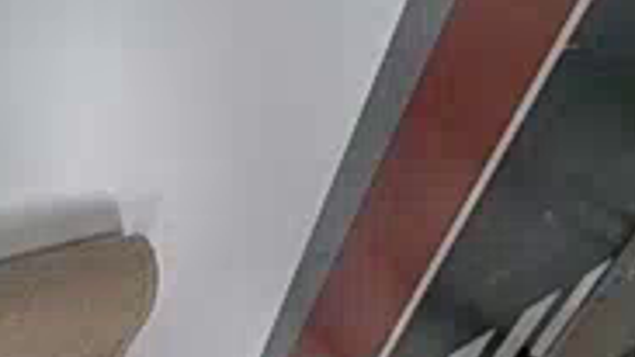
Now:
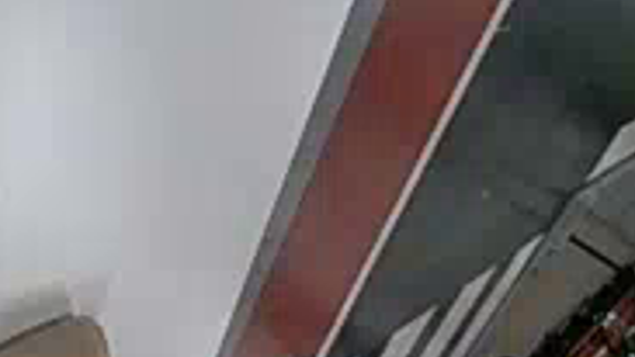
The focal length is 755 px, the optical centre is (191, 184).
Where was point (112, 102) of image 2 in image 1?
[161, 98]
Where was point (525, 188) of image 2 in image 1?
[593, 211]
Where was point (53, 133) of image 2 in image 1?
[103, 126]
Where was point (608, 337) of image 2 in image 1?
out of view
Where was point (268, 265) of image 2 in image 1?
[321, 279]
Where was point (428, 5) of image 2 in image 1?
[493, 20]
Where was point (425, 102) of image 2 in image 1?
[487, 119]
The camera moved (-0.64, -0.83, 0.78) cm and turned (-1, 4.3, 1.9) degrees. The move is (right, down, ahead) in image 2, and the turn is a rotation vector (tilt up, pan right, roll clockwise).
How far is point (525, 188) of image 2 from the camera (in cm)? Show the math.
In image 1: (593, 211)
Lens distortion: small
Without the rotation = (593, 211) rotated by (1, -4.3, -1.9) degrees = (523, 185)
Disparity in y = 185 − 188 = -3 px, too small to triangulate
Depth by eye ≈ 472.0 cm
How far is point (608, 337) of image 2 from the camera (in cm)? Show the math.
In image 1: out of view, so can't triangulate
Depth by eye ≈ 997.7 cm
